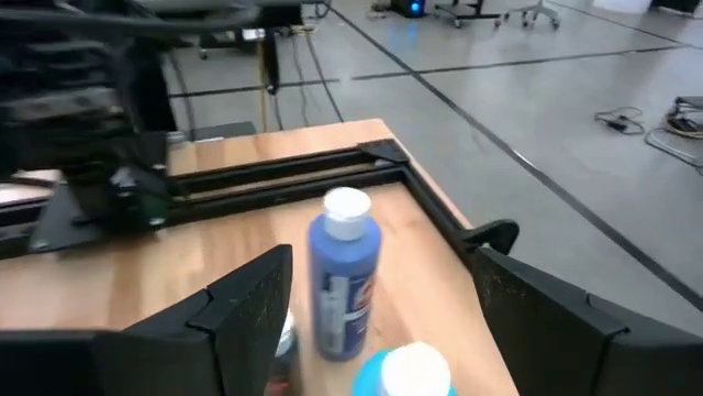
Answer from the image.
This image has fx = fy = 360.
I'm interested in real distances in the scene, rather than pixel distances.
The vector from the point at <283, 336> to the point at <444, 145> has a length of 85.3 inches.
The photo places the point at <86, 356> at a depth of 1.4 inches.
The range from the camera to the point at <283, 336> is 8.7 inches.
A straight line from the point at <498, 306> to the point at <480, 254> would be 0.6 inches long.
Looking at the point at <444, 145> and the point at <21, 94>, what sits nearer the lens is the point at <21, 94>.
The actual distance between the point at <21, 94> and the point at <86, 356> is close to 13.0 inches.
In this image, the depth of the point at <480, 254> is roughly 4.0 inches.
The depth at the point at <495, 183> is 78.4 inches.
